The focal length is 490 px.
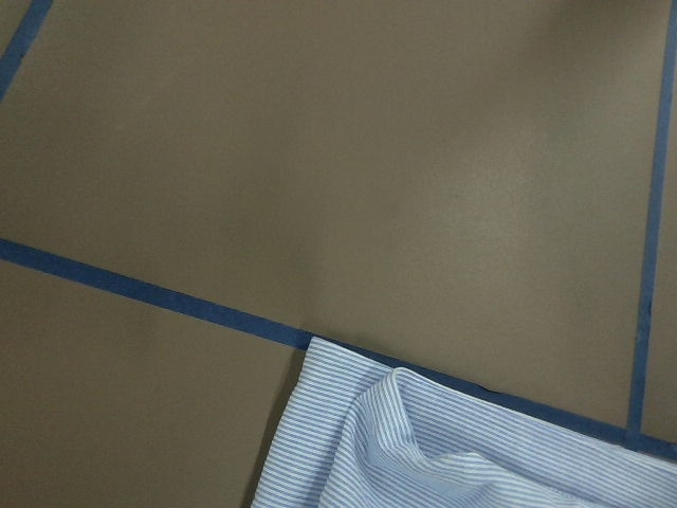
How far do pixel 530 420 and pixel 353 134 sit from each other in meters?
0.189

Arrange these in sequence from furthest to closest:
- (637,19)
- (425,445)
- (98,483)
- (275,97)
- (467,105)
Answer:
(637,19)
(467,105)
(275,97)
(425,445)
(98,483)

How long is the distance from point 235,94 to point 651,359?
0.291 metres

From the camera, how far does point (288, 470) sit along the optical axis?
0.234 m

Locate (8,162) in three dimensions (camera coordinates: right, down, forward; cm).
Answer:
(-16.7, -4.8, 24.8)

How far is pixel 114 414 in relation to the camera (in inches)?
9.24

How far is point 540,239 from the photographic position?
0.297m

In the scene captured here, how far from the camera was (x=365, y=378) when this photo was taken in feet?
0.817

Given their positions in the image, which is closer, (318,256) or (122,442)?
(122,442)

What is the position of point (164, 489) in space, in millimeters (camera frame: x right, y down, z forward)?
(-82, 110, 232)

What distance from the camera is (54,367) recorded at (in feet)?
0.766

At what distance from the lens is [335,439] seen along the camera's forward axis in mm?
241

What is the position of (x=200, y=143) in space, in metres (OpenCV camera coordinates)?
(-0.076, -0.062, 0.270)

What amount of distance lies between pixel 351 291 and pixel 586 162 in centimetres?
18.0

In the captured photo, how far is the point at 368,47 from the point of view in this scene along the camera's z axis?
0.304 m

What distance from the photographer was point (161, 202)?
0.259 m

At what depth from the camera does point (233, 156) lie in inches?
10.73

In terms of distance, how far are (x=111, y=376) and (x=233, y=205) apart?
0.104 meters

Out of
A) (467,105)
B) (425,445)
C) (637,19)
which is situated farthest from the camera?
(637,19)

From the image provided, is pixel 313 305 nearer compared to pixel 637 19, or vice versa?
pixel 313 305

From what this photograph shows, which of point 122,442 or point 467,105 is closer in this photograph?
point 122,442

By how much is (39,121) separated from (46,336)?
11.2 centimetres

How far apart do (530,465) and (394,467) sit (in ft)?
0.258
